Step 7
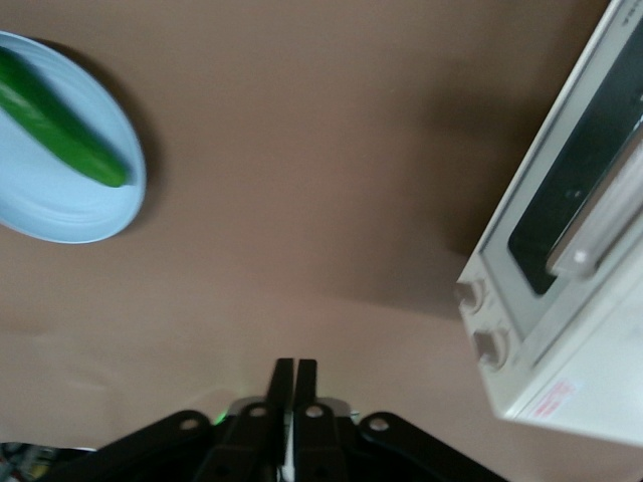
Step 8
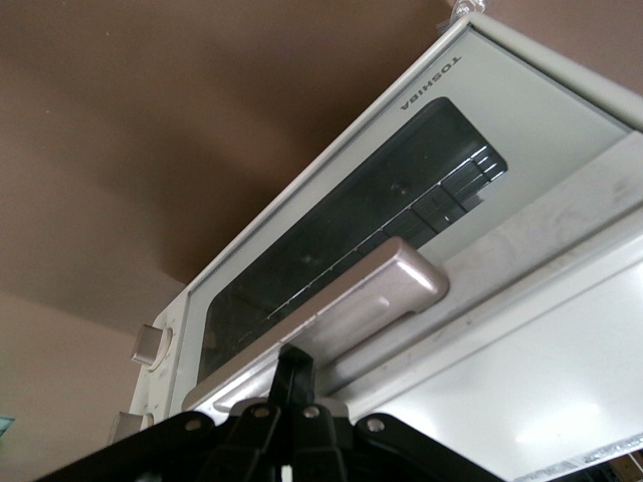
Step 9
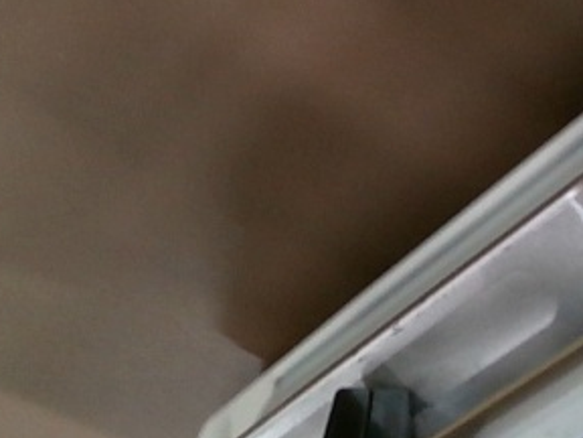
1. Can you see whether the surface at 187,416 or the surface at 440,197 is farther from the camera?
the surface at 187,416
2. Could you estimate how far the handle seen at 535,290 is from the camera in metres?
about 0.218 m
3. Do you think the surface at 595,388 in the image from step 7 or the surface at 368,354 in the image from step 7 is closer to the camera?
the surface at 595,388 in the image from step 7
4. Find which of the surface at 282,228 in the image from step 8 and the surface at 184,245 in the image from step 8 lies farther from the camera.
the surface at 184,245 in the image from step 8
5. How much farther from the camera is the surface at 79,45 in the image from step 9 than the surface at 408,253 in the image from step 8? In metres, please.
0.173 m
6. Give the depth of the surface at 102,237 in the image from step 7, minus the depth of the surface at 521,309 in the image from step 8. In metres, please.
0.325 m
